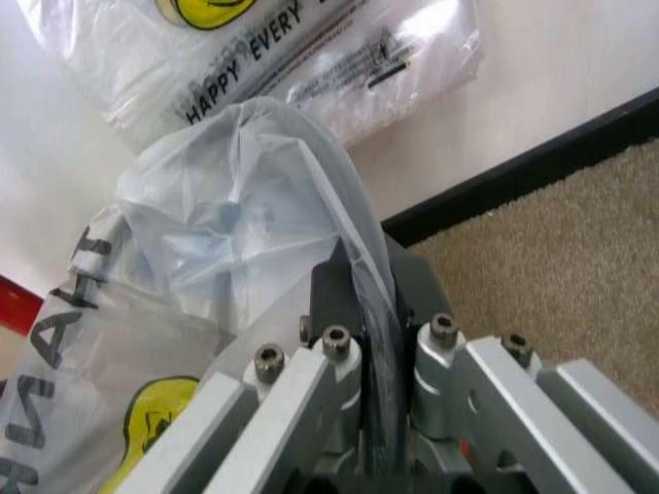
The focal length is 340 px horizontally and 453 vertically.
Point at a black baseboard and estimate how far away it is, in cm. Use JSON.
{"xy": [630, 124], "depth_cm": 35.3}
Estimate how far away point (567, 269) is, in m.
0.368
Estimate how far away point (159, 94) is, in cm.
33.8
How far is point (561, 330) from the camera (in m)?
0.348
